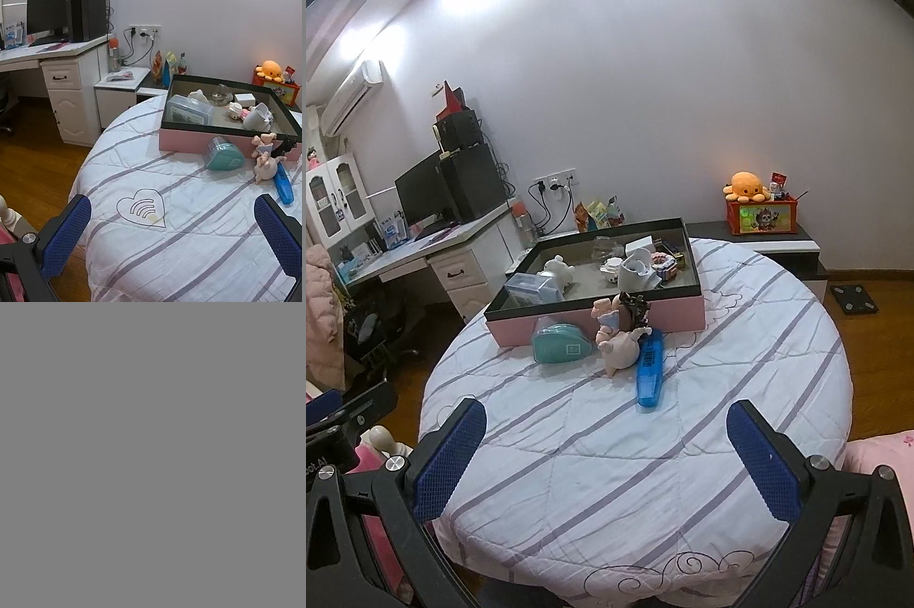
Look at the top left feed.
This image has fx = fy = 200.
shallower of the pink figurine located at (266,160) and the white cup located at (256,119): the pink figurine
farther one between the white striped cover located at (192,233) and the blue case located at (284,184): the blue case
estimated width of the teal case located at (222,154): 0.060 metres
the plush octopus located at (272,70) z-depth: 1.155 metres
